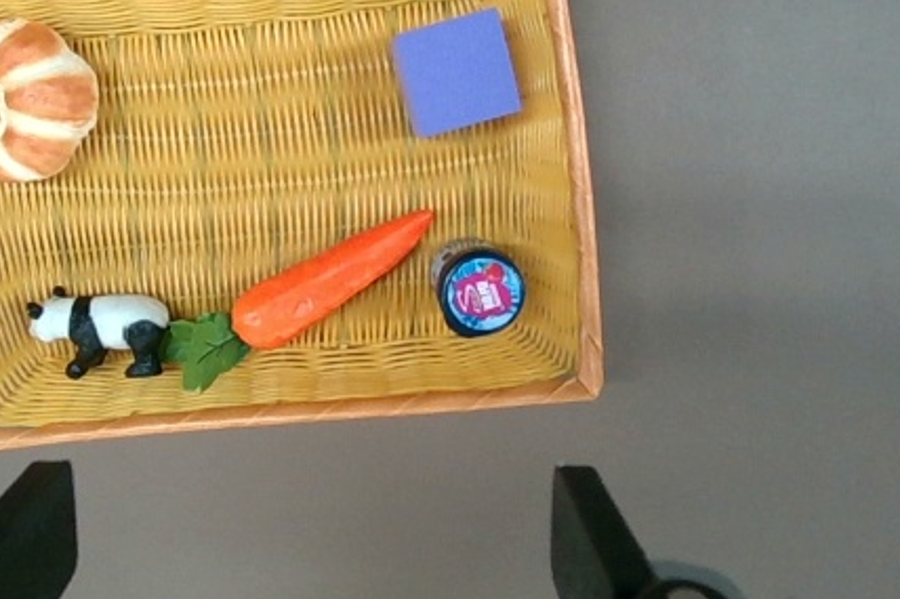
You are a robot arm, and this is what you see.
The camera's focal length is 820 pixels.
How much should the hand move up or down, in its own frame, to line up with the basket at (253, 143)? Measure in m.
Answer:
0.070 m up.
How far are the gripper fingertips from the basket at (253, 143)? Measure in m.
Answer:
0.384 m.
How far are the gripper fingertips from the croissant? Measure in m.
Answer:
0.385 m.
